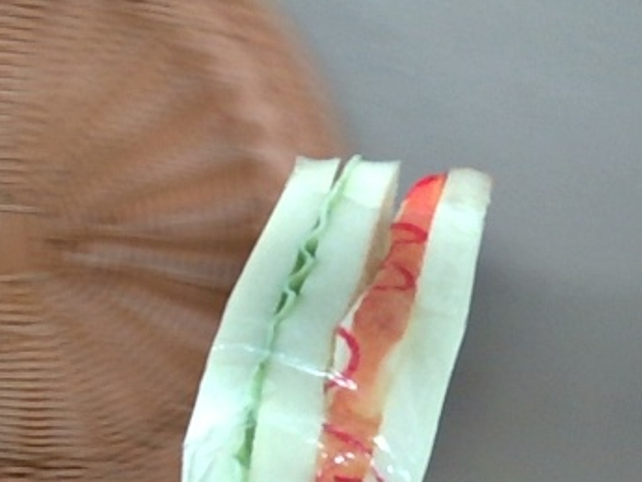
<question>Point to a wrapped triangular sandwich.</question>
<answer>column 332, row 406</answer>
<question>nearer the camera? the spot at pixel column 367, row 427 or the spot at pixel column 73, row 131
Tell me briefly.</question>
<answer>The nearer one is the spot at pixel column 367, row 427.</answer>
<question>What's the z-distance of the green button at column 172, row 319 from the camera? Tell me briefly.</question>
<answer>I can't spot any green button.</answer>
